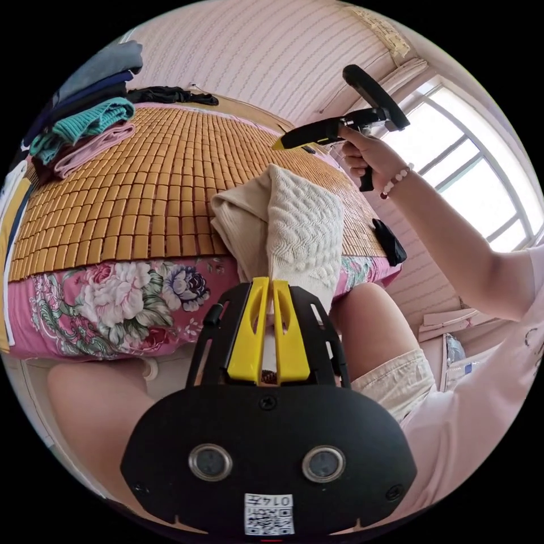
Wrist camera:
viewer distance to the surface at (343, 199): 0.97m
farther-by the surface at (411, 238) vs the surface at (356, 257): 0.96m
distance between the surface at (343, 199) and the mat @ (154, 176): 1.07m
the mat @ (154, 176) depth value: 0.29m
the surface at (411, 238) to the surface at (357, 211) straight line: 1.38m
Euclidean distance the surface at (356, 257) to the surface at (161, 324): 0.73m
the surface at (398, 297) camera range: 1.89m
